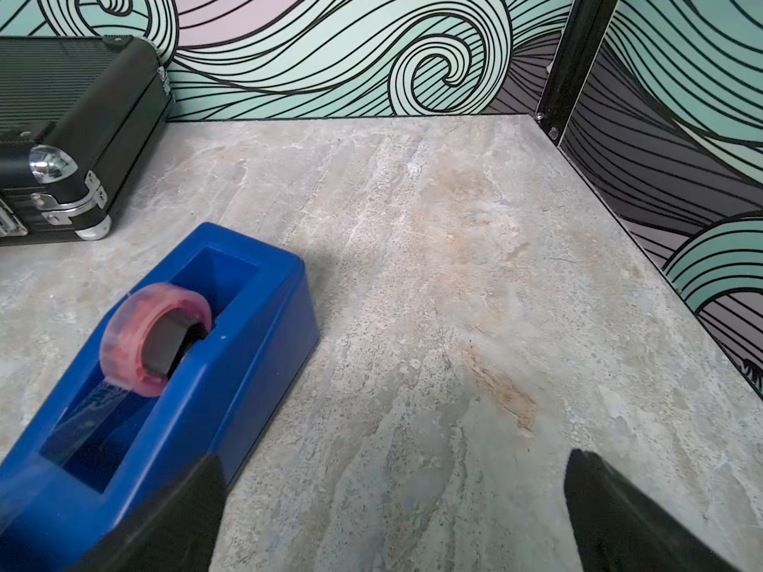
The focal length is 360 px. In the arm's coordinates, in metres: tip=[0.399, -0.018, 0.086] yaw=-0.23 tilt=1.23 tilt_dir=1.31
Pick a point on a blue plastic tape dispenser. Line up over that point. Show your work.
Blue plastic tape dispenser: at (157, 386)
Going straight down, the gripper lands at: (370, 539)
Error right in the picture ≈ -0.085 m
Error up in the picture ≈ 0.035 m
Picture right, in the arm's axes = (cos(yaw), sin(yaw)) = (cos(-0.23), sin(-0.23)) = (0.974, -0.228)
Picture up, in the arm's axes = (-sin(yaw), cos(yaw)) = (0.228, 0.974)
Move = error right × picture right + error up × picture up = -0.085 × (0.974, -0.228) + 0.035 × (0.228, 0.974) = (-0.075, 0.053) m
Goal = tip + move = (0.399, -0.018) + (-0.075, 0.053) = (0.324, 0.035) m
Distance to move = √((-0.075)² + 0.053²) = 0.092 m
Lined up to begin with (within 0.02 m)? 0.092 ≥ 0.02, so no
